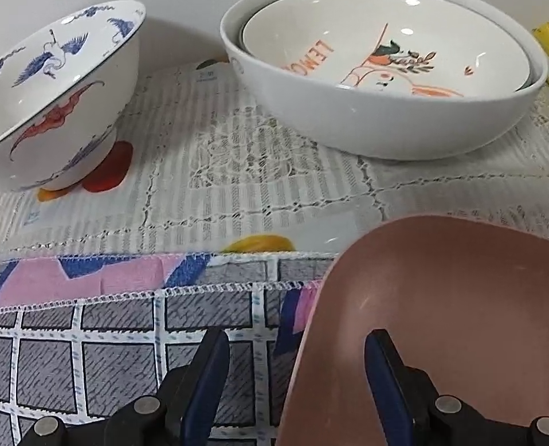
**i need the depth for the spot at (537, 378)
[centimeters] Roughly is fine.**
11 centimeters

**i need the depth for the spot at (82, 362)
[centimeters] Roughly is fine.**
13 centimeters

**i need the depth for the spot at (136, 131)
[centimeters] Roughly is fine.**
24 centimeters

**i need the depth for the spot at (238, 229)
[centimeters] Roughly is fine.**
18 centimeters

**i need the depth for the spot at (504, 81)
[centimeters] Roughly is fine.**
17 centimeters

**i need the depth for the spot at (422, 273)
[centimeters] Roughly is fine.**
13 centimeters

